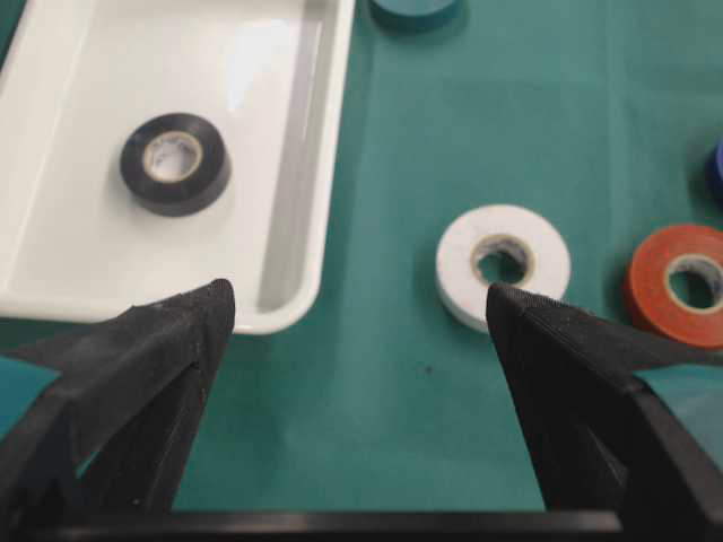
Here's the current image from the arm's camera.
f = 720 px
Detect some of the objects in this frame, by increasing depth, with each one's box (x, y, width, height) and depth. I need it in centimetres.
- red tape roll: [625, 225, 98, 124], 40.9 cm
- white tape roll: [436, 204, 134, 128], 42.9 cm
- black tape roll: [121, 113, 109, 104], 47.1 cm
- white plastic tray: [0, 0, 354, 333], 51.4 cm

